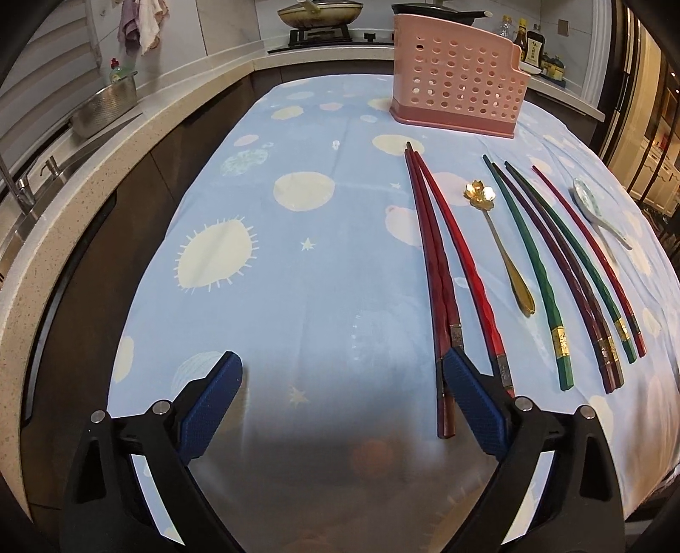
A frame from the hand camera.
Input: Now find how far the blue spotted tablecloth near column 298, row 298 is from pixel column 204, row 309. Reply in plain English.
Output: Best guess: 6.0 cm.
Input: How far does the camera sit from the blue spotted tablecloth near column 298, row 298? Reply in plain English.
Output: I'd say 14.7 cm.
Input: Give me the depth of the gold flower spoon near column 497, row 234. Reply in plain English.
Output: I'd say 16.9 cm.
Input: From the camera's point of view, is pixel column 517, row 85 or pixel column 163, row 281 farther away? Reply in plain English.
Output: Pixel column 517, row 85 is farther.
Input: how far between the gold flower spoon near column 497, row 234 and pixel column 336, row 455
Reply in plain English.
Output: That's roughly 17.8 cm.
